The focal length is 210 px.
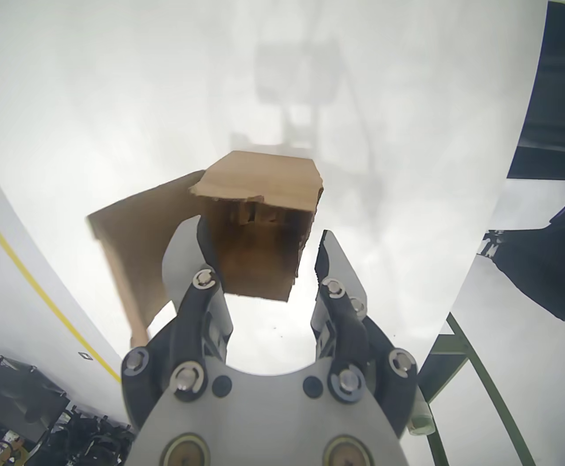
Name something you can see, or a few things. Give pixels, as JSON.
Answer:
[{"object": "small brown carton", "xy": [259, 181]}]

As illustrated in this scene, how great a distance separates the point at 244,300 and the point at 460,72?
330 mm

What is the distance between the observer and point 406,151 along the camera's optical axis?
0.653 ft

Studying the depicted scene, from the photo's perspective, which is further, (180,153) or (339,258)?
(180,153)

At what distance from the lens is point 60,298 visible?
53.08 inches

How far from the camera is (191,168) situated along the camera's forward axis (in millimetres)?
209

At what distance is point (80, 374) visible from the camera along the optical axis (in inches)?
78.86

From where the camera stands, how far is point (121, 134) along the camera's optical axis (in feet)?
0.635

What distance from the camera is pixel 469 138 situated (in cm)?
19.2

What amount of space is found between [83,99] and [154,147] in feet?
0.256

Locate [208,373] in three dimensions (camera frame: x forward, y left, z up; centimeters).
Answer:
(5.8, 2.1, -4.1)

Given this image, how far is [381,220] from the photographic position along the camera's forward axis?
0.233 meters

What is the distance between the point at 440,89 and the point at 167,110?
235 millimetres

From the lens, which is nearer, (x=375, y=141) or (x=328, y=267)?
(x=328, y=267)

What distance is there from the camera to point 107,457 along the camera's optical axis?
2.394 metres

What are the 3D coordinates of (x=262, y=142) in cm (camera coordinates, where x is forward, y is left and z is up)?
(19.7, 1.9, 8.4)

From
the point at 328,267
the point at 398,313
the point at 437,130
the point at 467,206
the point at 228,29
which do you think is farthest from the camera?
the point at 398,313

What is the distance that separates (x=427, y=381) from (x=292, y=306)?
0.652 metres
